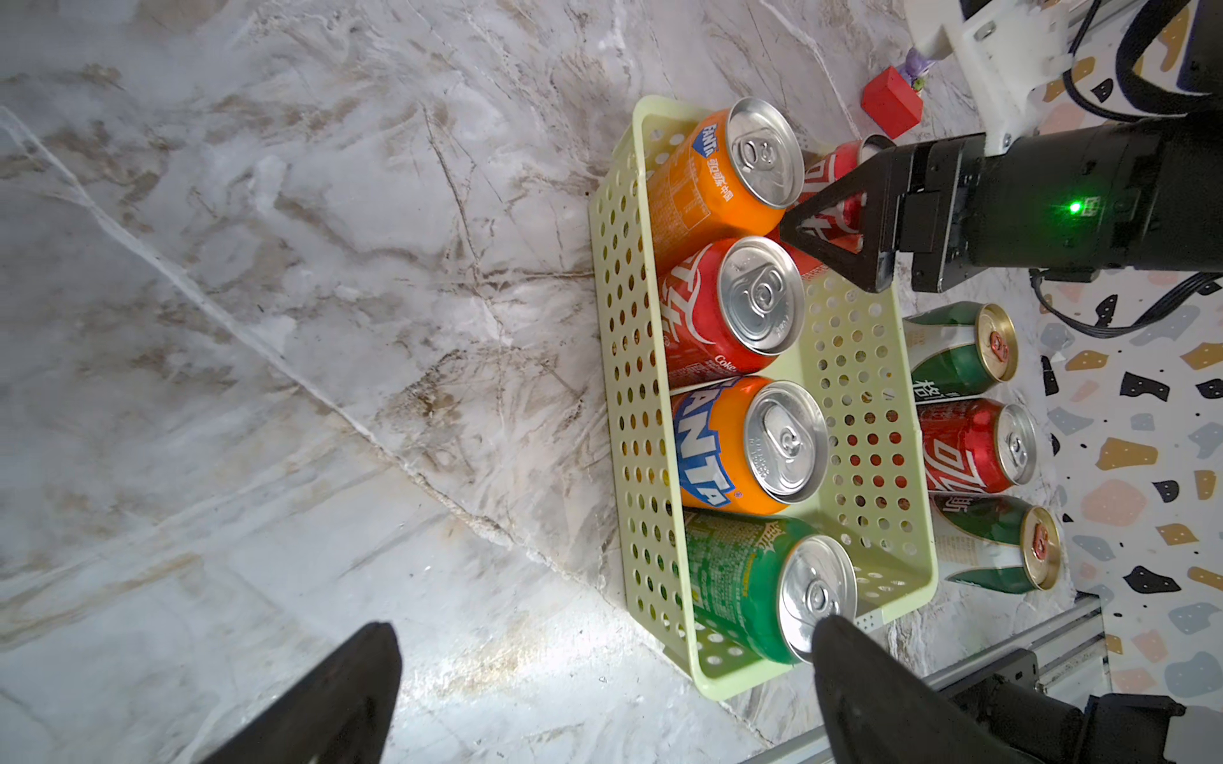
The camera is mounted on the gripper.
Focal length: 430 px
(1) In this image, is the red can seen at column 732, row 298 narrower than 1.5 inches? Answer in JSON.
Solution: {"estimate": false}
(2) Distance between the dark green can seen at column 771, row 574 and the red can seen at column 732, row 298 please
[inches] Answer in JSON.
Solution: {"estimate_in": 4.7}
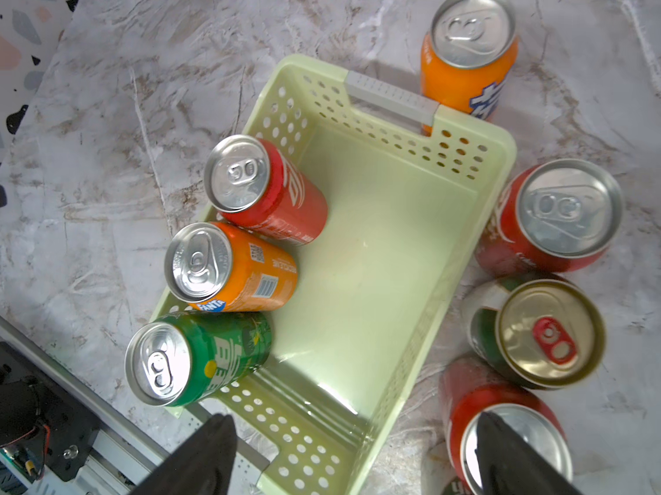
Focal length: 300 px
(3) In this image, is the green can seen at column 191, row 352 narrower than 4 inches? Answer in JSON.
Solution: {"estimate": true}
(4) Distance between the red can seen at column 264, row 195 and the green can seen at column 191, row 352 please
[inches] Answer in JSON.
Solution: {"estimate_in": 4.4}
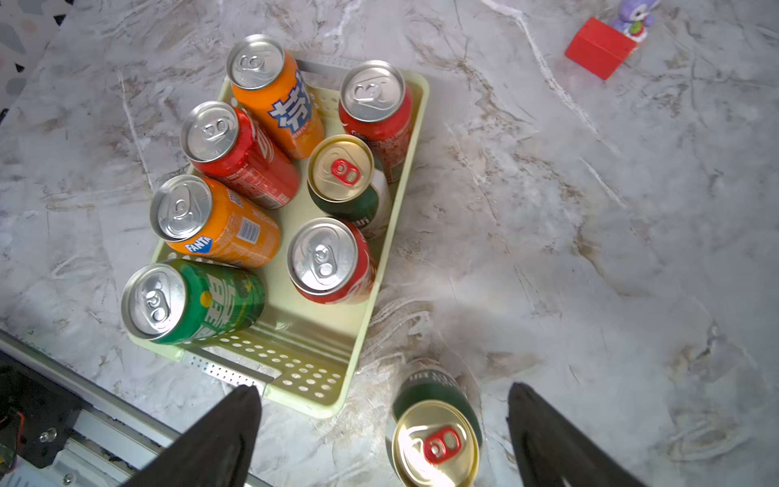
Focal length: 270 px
(5) Distance between the red can seen at column 231, row 151 and the dark green aluminium drink can seen at column 188, row 301 please
[inches] Answer in JSON.
Solution: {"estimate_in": 4.6}
